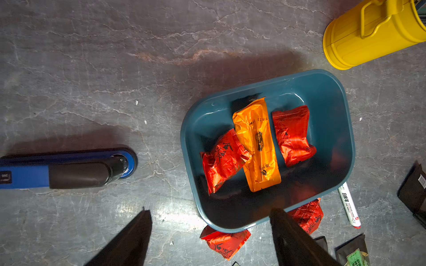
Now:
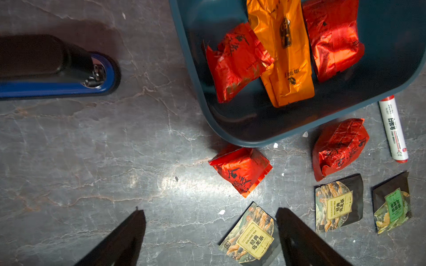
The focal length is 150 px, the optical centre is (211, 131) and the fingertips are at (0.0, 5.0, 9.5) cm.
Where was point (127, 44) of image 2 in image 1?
[145, 141]
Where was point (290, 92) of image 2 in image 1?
[262, 181]
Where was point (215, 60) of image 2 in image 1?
[208, 167]
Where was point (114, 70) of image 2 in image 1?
[134, 160]
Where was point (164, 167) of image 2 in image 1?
[164, 232]
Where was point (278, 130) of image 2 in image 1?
[253, 215]
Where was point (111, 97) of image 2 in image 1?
[129, 179]
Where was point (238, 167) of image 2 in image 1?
[222, 242]
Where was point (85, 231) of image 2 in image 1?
out of view
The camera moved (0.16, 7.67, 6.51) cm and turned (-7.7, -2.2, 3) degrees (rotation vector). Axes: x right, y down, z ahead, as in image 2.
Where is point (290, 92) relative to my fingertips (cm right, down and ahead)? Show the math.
Match in image 1: (262, 181)
Lens distortion: small, but non-square pixels can throw off triangulation
Depth by eye ≈ 16.8 cm
Right of the camera ≈ 8.9 cm
Down from the camera ≈ -4.1 cm
Offset = (right, down, depth) − fingertips = (8.9, -4.1, 16.8) − (0.0, 5.0, 9.5) = (8.9, -9.1, 7.3) cm
Between the fingers? no
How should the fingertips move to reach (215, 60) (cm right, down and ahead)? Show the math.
Match in image 1: (208, 167)
Lens distortion: small, but non-square pixels can throw off triangulation
Depth by eye ≈ 13.4 cm
Right of the camera ≈ 0.4 cm
Down from the camera ≈ -6.0 cm
Offset = (right, down, depth) − fingertips = (0.4, -6.0, 13.4) − (0.0, 5.0, 9.5) = (0.4, -11.0, 3.9) cm
Between the fingers? no
